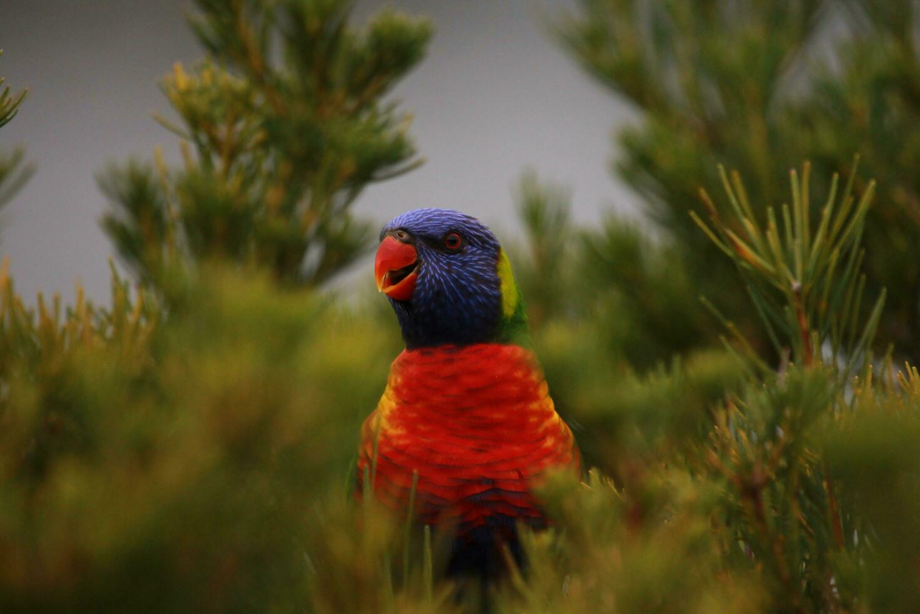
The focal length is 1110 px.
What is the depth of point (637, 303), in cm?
45.3
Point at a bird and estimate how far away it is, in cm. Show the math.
Location: (460, 393)
Opposite edges: (435, 211), (485, 576)
Apparent size = √((485 - 435)² + (576 - 211)²) = 368 px
Physical size ≈ 13.5 cm
Depth = focal length · physical size / apparent size = 1110 · 13.5 / 368 = 40.7 cm
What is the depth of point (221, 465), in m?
0.226
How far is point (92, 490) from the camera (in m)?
0.220
